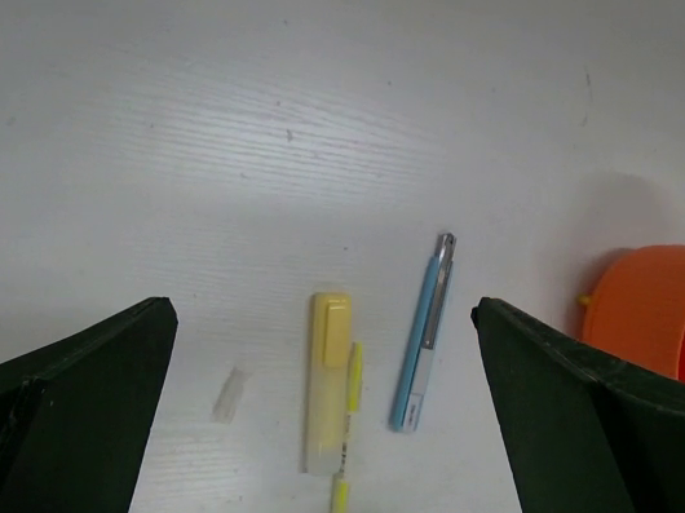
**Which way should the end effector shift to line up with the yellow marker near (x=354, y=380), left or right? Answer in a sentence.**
To center on the yellow marker near (x=354, y=380), the arm must translate right.

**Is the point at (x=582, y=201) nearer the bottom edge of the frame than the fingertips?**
No.

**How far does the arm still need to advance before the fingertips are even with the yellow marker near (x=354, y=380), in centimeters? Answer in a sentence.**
Counting only the direction the gripper points, the yellow marker near (x=354, y=380) is ahead of the jaw tips by 6.1 cm.

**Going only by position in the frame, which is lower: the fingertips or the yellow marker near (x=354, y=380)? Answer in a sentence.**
The yellow marker near (x=354, y=380) is lower in the frame.

